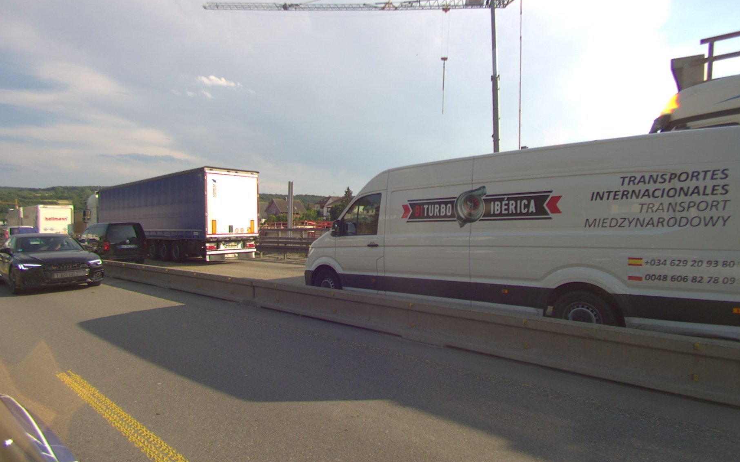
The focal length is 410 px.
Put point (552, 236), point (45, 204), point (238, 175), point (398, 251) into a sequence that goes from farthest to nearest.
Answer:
point (45, 204)
point (238, 175)
point (398, 251)
point (552, 236)

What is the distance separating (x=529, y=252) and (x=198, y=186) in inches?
578

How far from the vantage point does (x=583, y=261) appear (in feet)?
16.1

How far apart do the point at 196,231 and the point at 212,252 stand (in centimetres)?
112

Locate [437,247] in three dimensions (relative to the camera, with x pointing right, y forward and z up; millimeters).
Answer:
(1020, 6221, -245)

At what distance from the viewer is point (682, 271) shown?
4.34 m

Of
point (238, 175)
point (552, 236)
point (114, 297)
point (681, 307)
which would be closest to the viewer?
point (681, 307)

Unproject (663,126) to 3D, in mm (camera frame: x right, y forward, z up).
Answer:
(3188, 4505, 1111)

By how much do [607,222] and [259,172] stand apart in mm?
15299

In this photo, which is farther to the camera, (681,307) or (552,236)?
(552,236)

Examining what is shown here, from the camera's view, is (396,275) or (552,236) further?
(396,275)

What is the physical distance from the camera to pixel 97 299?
8847 mm

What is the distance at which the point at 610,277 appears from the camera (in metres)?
4.74

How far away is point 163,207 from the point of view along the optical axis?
61.8 ft

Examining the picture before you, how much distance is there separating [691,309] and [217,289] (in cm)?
801

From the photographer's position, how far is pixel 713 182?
167 inches

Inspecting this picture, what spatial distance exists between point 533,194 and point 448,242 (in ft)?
4.46

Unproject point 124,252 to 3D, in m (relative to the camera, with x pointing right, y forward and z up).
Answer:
(-9.56, 15.60, -0.81)

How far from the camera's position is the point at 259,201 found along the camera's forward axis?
17.8 m

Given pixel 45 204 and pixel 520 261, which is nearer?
pixel 520 261

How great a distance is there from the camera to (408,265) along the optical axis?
6550 mm

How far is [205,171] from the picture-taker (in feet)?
53.0

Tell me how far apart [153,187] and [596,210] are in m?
19.9
